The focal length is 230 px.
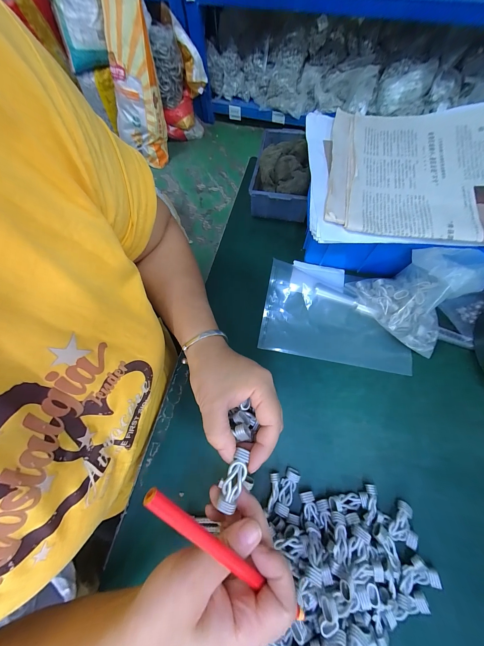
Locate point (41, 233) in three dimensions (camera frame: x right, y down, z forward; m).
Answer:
(-0.111, -0.049, 0.127)

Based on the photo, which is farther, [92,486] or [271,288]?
[271,288]

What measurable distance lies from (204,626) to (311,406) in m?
0.202

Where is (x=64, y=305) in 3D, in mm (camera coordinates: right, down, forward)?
(-109, -11, 141)

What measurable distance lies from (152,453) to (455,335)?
40.9 centimetres

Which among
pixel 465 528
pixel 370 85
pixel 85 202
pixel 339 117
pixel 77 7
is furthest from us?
pixel 77 7

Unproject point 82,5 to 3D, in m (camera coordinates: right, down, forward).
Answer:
(-0.979, -1.946, 1.415)

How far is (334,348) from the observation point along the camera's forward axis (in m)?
0.308

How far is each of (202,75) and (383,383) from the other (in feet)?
8.034

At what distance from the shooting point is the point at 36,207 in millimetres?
123

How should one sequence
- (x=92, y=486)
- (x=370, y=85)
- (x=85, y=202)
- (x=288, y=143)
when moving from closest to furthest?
(x=85, y=202), (x=92, y=486), (x=288, y=143), (x=370, y=85)

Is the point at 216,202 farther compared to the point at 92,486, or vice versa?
the point at 216,202

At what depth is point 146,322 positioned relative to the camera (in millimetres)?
207

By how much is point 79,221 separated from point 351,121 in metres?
0.366

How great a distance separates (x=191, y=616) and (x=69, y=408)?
15.1 centimetres

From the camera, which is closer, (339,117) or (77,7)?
(339,117)

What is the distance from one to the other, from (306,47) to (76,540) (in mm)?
2050

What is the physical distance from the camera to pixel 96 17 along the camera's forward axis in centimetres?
144.3

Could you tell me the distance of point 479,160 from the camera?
0.269 metres

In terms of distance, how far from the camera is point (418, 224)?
0.254 meters

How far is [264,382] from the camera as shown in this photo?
20.1 cm

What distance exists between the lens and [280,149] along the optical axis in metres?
0.367

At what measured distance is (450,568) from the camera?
23.3 centimetres
